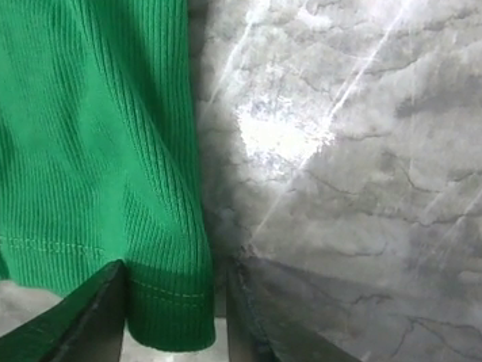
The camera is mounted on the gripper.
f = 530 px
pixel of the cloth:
(22, 65)
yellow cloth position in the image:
Not in view.
